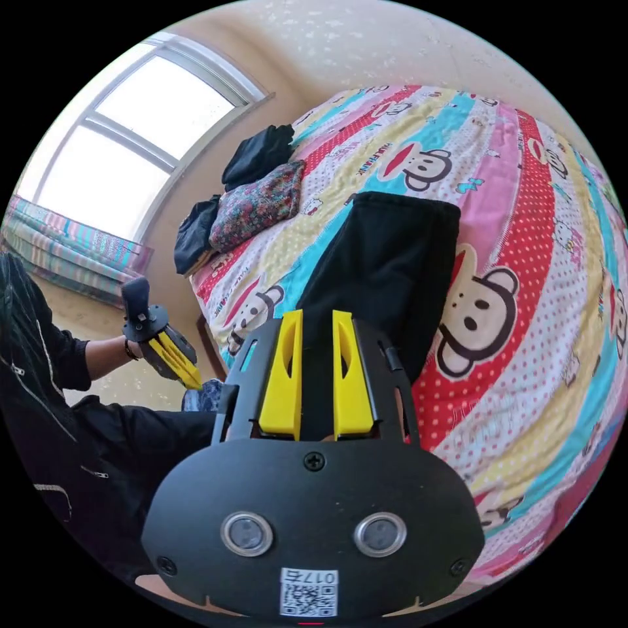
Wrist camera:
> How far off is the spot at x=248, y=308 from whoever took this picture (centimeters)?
36.3 cm or so.
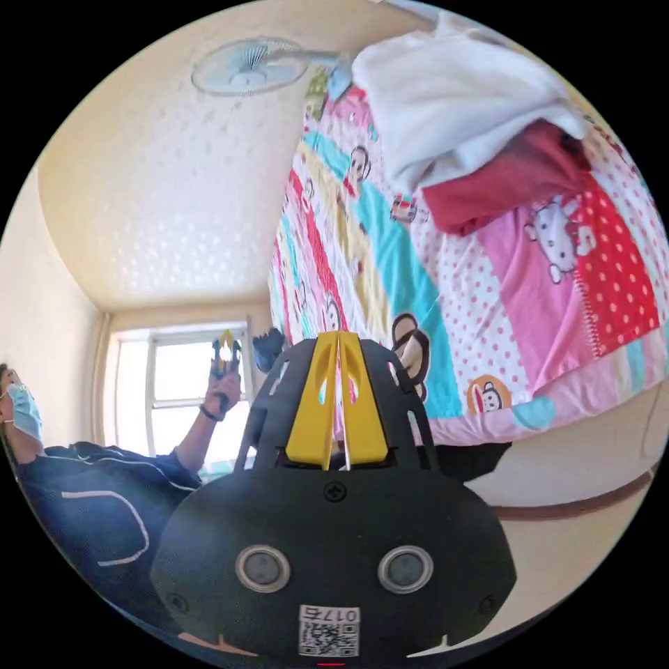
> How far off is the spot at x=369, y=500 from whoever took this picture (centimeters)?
4.2 cm or so.
